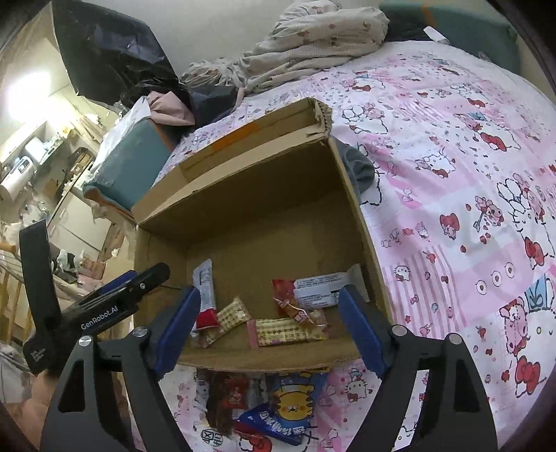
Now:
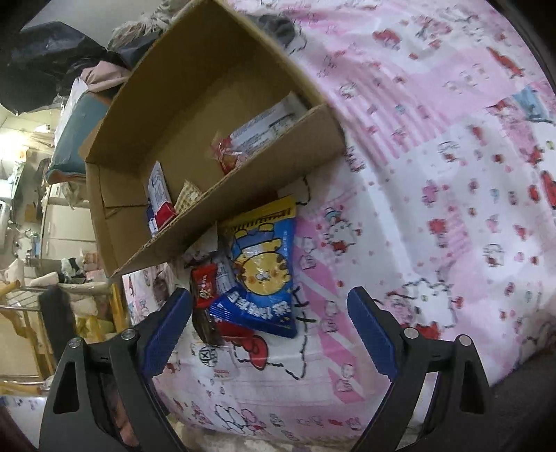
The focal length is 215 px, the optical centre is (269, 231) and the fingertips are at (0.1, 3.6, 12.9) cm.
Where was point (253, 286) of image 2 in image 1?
[283, 413]
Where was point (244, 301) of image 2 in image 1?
[271, 419]
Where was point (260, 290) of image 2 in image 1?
[287, 416]
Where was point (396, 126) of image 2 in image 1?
[426, 322]
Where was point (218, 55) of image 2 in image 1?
[305, 189]
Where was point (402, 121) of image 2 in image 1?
[432, 318]
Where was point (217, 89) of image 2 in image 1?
[292, 218]
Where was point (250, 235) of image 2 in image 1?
[291, 376]
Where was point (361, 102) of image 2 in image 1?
[408, 288]
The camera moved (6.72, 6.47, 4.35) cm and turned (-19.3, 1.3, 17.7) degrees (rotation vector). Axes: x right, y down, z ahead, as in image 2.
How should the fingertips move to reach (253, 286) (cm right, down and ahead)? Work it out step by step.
Same point in image 1: (283, 413)
Lens distortion: too large to triangulate
Depth ≈ 16.1 cm
Right of the camera = (x - centre x) × depth / focal length = (253 - 269) × 16.1 / 215 = -1.2 cm
Down from the camera = (y - centre y) × depth / focal length = (286 - 231) × 16.1 / 215 = 4.1 cm
From the fingertips = (right, down, depth) - fingertips = (-1.2, 4.1, 16.1) - (0.1, 3.6, 12.9) = (-1.3, 0.5, 3.2) cm
Would the fingertips close on that exact spot? no
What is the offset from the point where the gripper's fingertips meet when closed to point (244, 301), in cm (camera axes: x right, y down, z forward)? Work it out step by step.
Same point in image 1: (271, 419)
Lens distortion: too large to triangulate
Depth ≈ 16.3 cm
Right of the camera ≈ -1.9 cm
Down from the camera ≈ 5.5 cm
From the fingertips = (right, down, depth) - fingertips = (-1.9, 5.5, 16.3) - (0.1, 3.6, 12.9) = (-2.0, 1.9, 3.4) cm
Would the fingertips close on that exact spot? no
